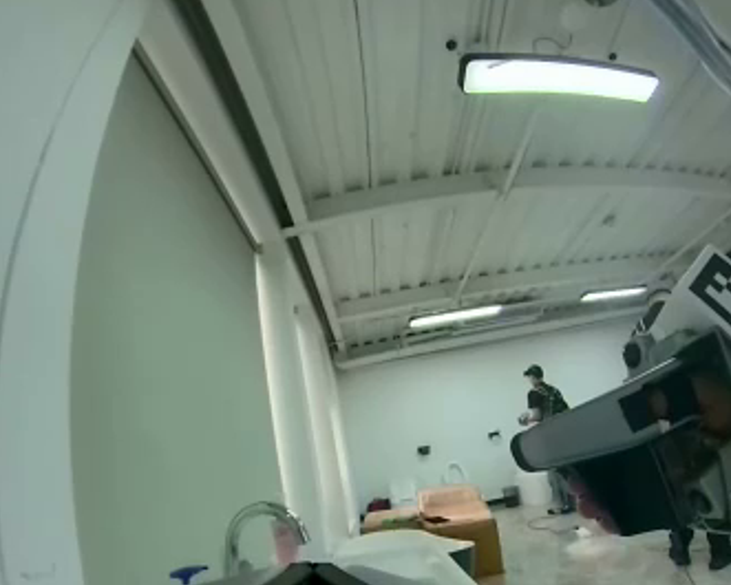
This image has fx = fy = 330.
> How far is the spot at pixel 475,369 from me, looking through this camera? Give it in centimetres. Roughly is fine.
466cm.
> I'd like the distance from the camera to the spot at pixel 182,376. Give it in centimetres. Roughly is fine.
85cm.
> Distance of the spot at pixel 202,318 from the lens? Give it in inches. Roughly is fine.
44in.
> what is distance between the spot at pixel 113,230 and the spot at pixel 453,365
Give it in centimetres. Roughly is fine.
454cm.
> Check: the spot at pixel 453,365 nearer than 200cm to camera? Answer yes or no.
No.
